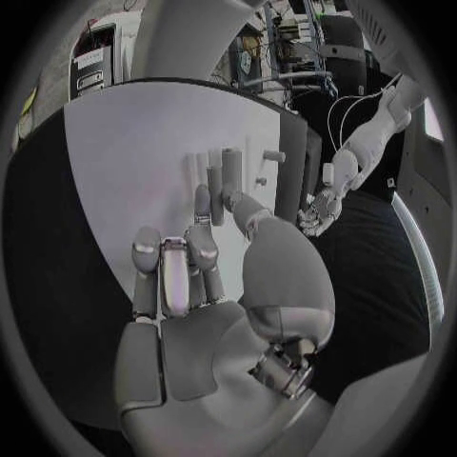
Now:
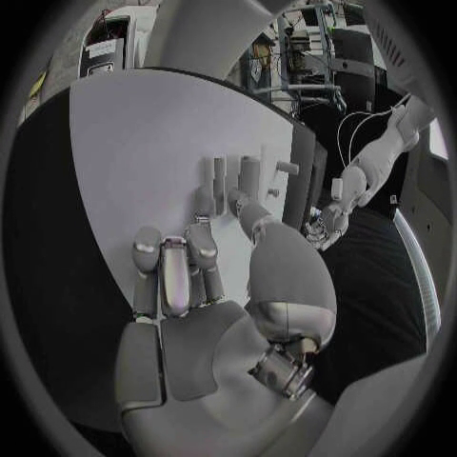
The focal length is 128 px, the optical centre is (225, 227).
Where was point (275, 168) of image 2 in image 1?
[262, 157]
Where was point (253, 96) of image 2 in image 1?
[237, 91]
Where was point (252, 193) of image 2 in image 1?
[239, 182]
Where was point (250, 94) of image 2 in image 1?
[235, 90]
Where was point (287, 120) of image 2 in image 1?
[273, 110]
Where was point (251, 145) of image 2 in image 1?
[237, 138]
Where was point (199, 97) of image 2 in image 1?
[184, 100]
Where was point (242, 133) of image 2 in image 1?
[227, 128]
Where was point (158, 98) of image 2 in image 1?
[148, 106]
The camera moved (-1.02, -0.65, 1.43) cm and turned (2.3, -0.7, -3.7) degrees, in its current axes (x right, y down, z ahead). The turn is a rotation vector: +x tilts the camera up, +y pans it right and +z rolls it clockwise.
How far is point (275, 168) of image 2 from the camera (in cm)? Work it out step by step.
In image 1: (262, 157)
Lens distortion: too large to triangulate
Depth ≈ 23.7 cm
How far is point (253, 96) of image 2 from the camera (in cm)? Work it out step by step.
In image 1: (237, 91)
Lens distortion: too large to triangulate
Depth ≈ 14.6 cm
